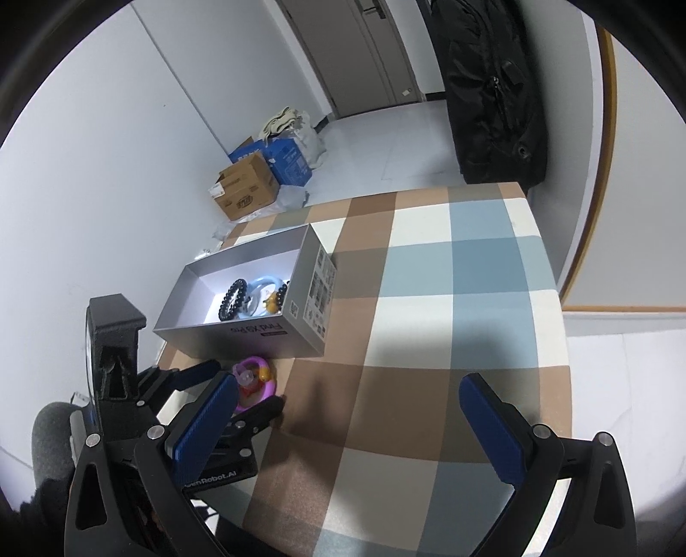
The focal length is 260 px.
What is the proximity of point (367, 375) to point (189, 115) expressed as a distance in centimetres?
142.5

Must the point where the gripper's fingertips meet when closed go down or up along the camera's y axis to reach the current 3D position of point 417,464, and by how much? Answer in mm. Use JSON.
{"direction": "down", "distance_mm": 66}

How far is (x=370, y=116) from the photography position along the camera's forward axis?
185.9 cm

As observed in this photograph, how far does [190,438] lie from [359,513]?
12.5 cm

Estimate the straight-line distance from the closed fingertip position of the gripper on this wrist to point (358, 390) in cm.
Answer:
6.1

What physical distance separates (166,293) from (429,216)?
108.7 cm

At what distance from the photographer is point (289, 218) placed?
0.369 meters

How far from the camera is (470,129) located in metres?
0.338

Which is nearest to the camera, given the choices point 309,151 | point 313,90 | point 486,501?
point 486,501

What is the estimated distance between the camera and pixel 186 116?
2.857 ft

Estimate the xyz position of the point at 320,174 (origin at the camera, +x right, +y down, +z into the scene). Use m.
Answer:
(-0.165, -0.714, 1.402)

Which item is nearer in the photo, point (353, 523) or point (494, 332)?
point (353, 523)

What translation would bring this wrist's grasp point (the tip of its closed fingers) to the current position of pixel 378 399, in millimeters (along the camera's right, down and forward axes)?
(19, 34, 43)

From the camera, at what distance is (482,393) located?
0.085 m

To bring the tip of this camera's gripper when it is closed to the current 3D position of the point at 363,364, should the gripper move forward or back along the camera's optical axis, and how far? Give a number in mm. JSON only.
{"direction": "forward", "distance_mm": 64}

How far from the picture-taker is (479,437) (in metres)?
0.081

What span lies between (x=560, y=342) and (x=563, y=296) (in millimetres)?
355

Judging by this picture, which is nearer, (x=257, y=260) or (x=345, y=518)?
(x=345, y=518)

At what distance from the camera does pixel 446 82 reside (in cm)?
30.2

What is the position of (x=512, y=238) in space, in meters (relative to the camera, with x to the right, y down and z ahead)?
(0.148, -0.054, 0.205)

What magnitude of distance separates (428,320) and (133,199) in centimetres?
114.2

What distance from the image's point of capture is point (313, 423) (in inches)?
6.99

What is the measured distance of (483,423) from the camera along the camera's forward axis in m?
0.079

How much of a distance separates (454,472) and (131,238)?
1162 mm

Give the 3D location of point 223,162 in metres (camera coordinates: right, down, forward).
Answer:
(-0.665, -0.715, 1.144)

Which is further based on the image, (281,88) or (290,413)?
(281,88)

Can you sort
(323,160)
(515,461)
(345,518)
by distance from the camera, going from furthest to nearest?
(323,160) → (345,518) → (515,461)
